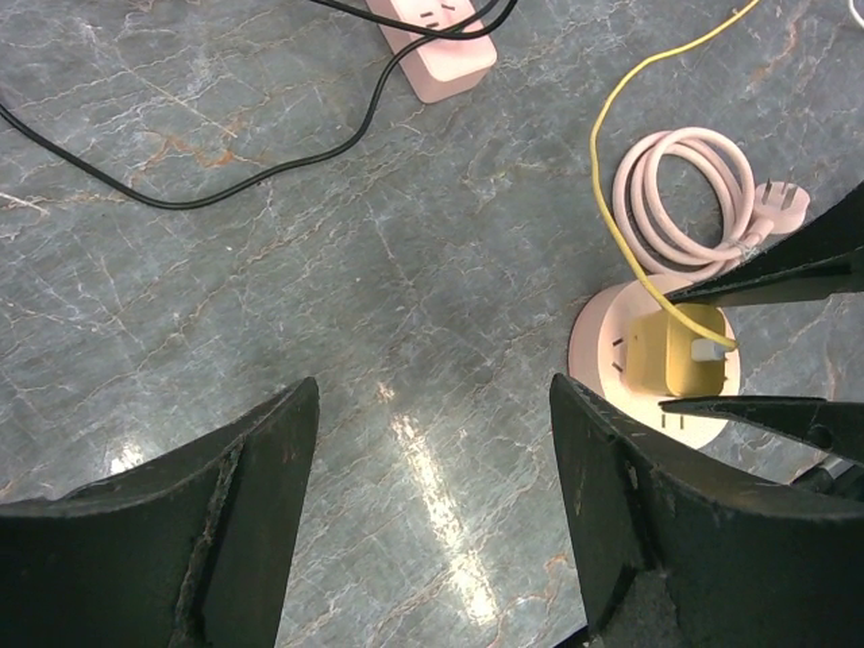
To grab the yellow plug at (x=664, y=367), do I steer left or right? right
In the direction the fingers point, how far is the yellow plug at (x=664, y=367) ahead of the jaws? 0.056 m
